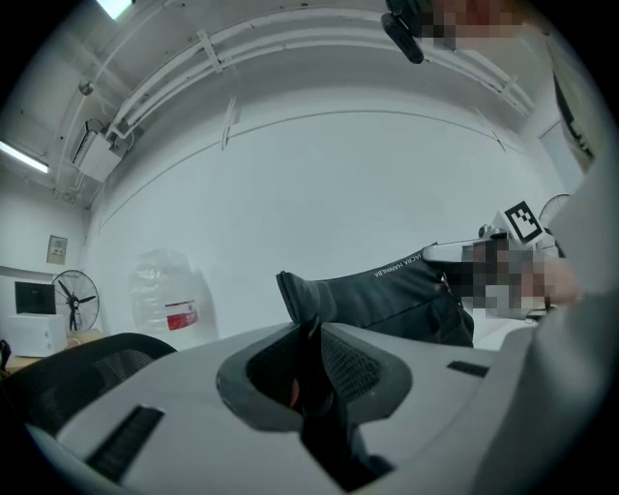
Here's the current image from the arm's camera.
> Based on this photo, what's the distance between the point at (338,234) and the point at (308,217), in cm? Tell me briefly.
Around 15 cm, point to point.
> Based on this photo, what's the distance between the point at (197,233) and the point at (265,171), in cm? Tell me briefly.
Around 50 cm, point to point.
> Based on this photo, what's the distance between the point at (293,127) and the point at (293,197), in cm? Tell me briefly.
Around 51 cm, point to point.
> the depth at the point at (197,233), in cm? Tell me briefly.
Approximately 69 cm.
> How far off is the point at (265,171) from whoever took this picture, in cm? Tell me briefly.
70 cm or so.
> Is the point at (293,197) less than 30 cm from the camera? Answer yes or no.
no
